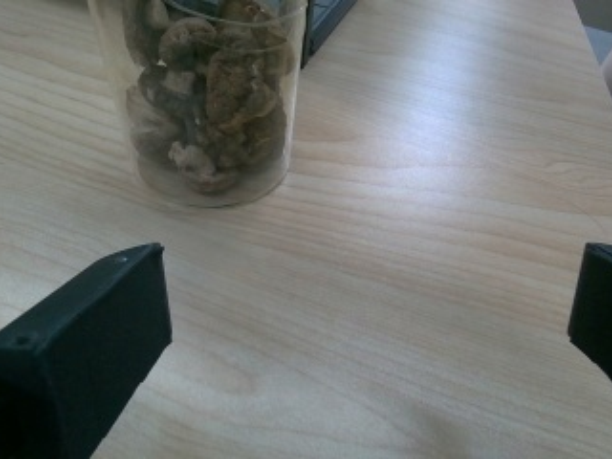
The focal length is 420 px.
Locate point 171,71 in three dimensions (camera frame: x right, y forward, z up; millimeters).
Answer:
(-41, 131, 49)

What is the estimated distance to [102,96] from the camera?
200 mm

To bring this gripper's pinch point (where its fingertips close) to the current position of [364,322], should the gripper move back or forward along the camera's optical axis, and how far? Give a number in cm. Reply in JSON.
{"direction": "forward", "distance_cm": 2.4}

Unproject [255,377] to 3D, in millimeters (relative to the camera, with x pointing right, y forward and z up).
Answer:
(-14, 121, -43)

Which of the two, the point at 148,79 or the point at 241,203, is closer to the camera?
the point at 148,79

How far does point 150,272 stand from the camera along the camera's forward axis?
0.081 metres

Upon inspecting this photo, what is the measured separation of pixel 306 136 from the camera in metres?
0.197

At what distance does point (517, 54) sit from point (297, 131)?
196 mm

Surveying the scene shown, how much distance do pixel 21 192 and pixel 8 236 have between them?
0.068 ft

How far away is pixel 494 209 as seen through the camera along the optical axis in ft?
0.580

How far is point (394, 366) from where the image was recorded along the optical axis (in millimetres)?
127

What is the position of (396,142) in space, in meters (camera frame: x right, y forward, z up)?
(0.045, 0.202, 0.043)

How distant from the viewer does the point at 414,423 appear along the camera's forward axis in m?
0.116

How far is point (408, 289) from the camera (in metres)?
0.145

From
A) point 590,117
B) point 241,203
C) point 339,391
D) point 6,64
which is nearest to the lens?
point 339,391

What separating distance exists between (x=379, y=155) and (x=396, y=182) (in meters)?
0.019

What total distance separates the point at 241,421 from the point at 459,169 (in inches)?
5.71

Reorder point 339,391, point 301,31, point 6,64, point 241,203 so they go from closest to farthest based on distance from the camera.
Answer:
point 339,391 → point 301,31 → point 241,203 → point 6,64

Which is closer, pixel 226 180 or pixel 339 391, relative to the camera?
pixel 339 391

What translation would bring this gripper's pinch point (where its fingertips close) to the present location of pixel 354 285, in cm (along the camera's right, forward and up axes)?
(0.1, 3.3, -1.3)

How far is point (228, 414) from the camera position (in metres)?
0.114

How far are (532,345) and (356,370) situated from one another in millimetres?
62

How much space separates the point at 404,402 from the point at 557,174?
0.482 ft

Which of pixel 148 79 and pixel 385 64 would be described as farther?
pixel 385 64

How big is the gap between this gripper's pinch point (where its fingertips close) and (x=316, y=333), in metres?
0.036

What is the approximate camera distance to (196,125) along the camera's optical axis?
13.9cm

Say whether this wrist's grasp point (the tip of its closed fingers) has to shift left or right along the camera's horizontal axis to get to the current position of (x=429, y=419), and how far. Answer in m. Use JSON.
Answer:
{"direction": "right", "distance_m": 0.019}
